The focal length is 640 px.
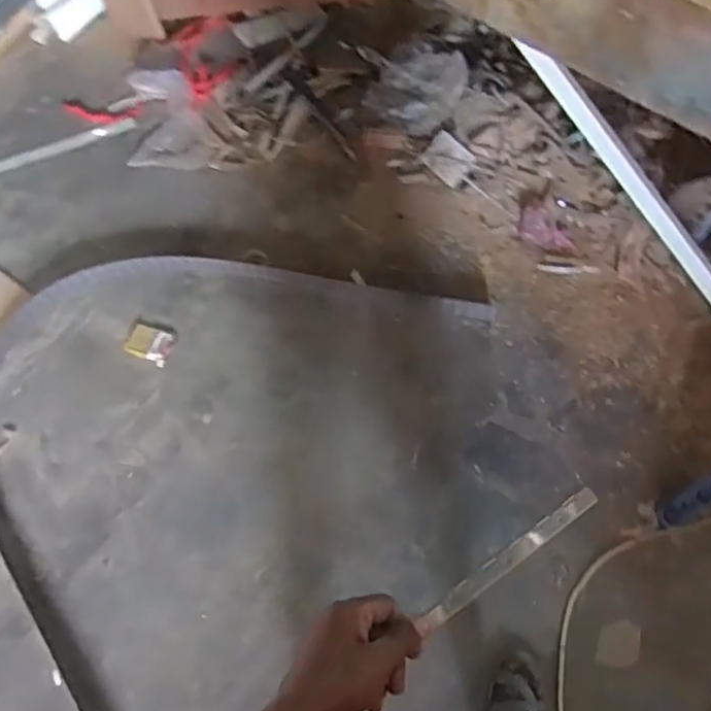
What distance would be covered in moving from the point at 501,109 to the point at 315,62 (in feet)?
1.95

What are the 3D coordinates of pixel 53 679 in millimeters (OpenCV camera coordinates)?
(-622, 683, 1374)

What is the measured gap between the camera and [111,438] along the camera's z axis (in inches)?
63.89

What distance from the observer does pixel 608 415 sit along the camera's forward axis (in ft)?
4.92

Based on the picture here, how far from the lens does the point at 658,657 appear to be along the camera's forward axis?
122.8 cm

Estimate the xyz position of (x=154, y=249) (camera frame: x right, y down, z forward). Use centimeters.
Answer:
(-53.2, -27.2, 190.8)

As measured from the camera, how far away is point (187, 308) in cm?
179.1

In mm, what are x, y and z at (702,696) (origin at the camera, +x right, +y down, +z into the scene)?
(728, 717, 1183)

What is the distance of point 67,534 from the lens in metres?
1.56

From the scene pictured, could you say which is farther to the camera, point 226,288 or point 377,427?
point 226,288

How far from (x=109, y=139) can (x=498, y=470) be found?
4.998 ft

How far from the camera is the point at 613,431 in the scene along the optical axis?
1.48 metres

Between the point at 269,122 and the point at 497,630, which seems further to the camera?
the point at 269,122

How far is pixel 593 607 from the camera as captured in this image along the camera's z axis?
1.29 meters

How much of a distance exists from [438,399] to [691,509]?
658 mm

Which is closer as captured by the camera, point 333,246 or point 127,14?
point 333,246

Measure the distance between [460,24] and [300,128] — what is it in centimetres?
67.0

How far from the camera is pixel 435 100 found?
198.9 cm

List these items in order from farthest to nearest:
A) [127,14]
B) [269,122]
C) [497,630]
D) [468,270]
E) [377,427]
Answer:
[127,14]
[269,122]
[468,270]
[377,427]
[497,630]

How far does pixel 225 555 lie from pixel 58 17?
6.109 ft

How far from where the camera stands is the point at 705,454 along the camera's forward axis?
1.45m

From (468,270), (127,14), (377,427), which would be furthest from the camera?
(127,14)

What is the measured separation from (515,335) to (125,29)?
5.373ft
